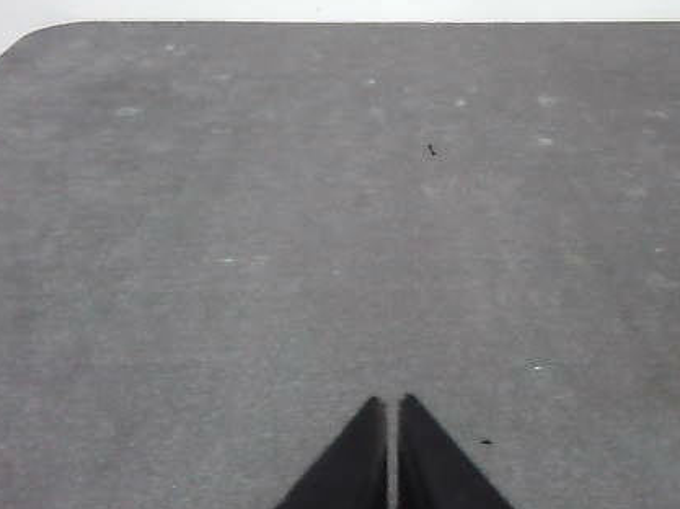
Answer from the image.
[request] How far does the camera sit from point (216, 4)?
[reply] 682 mm
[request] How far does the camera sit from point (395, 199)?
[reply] 415 mm
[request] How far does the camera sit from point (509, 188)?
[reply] 424 mm
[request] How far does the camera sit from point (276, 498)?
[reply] 253 mm
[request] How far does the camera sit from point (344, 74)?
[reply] 580 mm
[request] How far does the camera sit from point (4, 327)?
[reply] 331 mm
